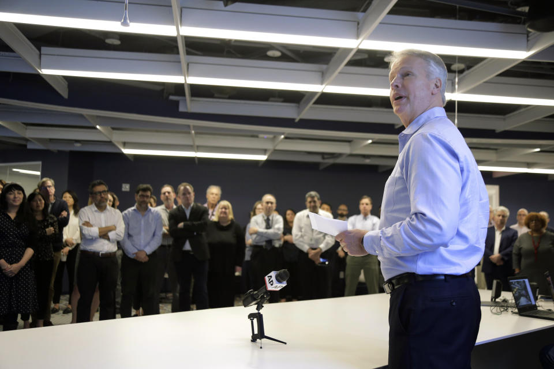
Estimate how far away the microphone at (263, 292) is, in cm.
184.8
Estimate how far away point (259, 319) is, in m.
1.83
